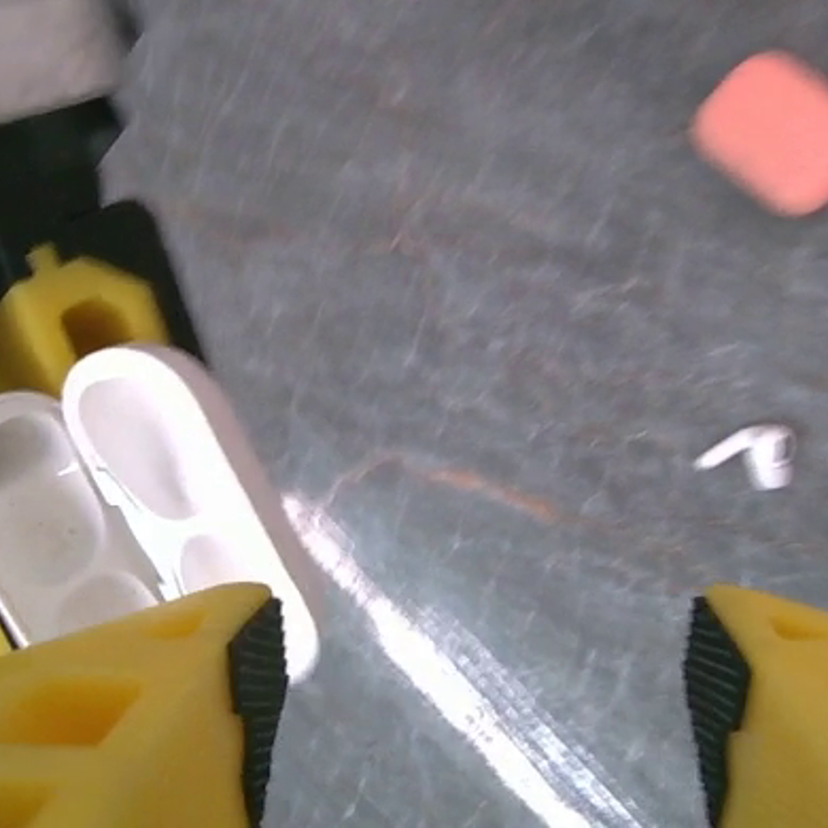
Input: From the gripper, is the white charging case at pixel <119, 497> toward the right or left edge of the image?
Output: Left.
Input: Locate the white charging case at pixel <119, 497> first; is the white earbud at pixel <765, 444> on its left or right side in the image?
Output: Right.
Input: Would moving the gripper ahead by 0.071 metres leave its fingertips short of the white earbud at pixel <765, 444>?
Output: Yes.
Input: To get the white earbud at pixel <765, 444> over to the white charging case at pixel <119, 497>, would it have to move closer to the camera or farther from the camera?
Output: Closer.
